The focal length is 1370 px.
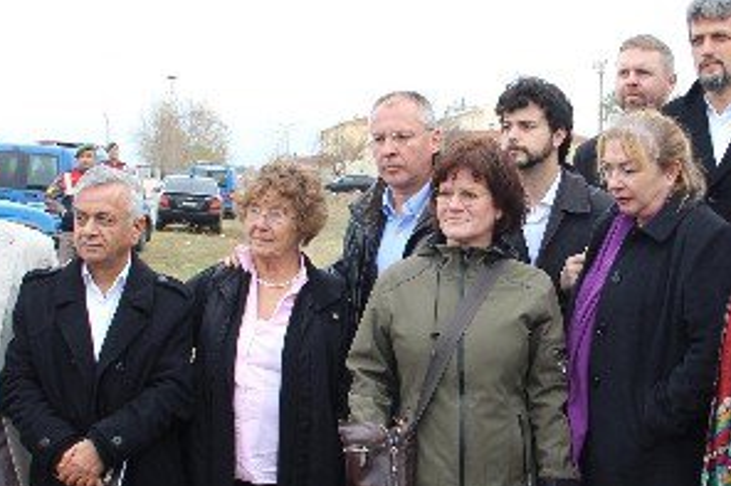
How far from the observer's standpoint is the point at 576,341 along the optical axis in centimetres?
397

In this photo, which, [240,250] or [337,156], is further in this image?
[337,156]

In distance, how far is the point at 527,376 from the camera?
12.5 feet

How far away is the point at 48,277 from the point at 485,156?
1399 millimetres

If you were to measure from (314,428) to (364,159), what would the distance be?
76813 mm

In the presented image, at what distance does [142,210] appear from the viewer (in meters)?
4.34

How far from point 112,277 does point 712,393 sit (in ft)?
6.04

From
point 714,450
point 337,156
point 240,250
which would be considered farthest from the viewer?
point 337,156

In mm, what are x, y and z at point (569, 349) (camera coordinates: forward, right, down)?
(4012, 600, 312)

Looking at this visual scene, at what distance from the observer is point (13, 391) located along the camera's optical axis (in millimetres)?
4167

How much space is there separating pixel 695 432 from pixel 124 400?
169 centimetres

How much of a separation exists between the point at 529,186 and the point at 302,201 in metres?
0.82

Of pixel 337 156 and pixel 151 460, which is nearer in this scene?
pixel 151 460

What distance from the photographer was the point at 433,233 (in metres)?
4.08

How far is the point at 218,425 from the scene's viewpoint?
4.09 metres

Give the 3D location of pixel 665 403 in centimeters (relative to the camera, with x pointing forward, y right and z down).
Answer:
(370, 82, 44)

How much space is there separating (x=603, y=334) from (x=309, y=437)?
909 mm

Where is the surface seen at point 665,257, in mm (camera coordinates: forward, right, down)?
(3820, 841, 41)

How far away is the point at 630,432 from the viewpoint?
3808 mm

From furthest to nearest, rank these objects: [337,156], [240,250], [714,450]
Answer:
1. [337,156]
2. [240,250]
3. [714,450]

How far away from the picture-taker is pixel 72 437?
13.5 feet

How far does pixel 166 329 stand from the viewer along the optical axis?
4.18m

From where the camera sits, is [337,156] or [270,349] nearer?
[270,349]
